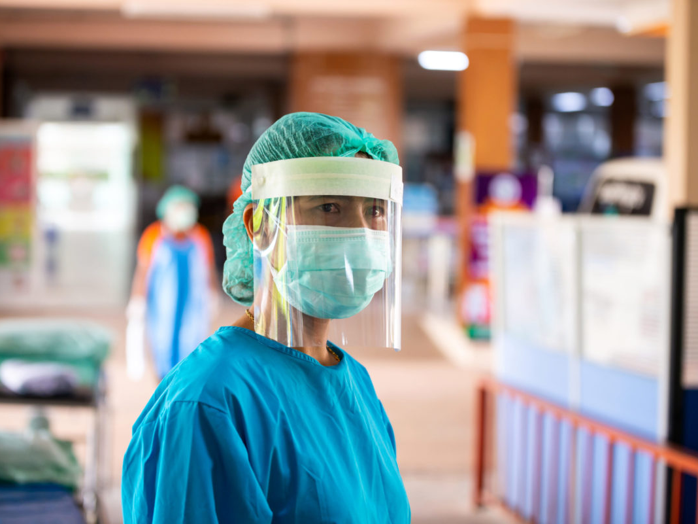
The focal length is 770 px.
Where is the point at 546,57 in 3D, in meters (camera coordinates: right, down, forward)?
(3.18, -3.29, 12.48)

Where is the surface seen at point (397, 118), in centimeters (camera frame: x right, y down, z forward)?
(80, -238, 1284)

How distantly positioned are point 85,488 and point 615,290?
265 centimetres

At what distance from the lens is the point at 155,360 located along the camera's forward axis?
5878 mm

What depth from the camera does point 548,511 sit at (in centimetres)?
348

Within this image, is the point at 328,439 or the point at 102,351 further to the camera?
the point at 102,351

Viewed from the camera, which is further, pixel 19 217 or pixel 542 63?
pixel 542 63

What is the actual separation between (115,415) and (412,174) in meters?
14.0

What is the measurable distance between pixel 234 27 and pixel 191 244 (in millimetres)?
6837

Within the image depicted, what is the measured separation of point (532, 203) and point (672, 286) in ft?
16.9

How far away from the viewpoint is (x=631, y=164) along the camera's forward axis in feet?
14.4

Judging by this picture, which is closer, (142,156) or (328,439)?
(328,439)

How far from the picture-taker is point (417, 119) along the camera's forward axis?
18.8 meters

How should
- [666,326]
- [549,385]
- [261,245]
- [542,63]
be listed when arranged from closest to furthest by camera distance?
[261,245] < [666,326] < [549,385] < [542,63]

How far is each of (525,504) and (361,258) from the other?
279 centimetres

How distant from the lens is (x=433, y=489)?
14.1 ft

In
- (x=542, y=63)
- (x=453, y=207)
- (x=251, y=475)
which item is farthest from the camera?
(x=453, y=207)

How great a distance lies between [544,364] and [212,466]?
2.82m

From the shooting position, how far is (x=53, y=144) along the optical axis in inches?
472

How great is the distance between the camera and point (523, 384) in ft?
12.8

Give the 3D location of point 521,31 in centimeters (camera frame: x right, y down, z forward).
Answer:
(245, -326, 1097)

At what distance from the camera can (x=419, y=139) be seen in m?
18.8

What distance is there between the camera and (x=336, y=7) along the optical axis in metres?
7.55
